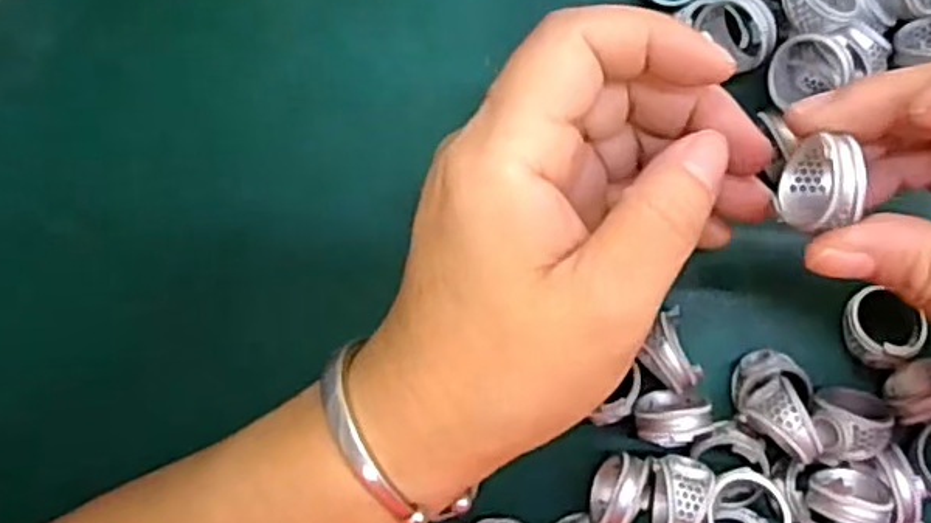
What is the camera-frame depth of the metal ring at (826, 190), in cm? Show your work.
Opposite edges: (819, 133), (819, 234)
Real size across the line of sight ≈ 2.4 cm
Size in pixels = 234 - 133 = 101 px
Focal length ≈ 880 px
Depth = focal length * real size / size in pixels = 880 * 2.4 / 101 = 20.9 cm
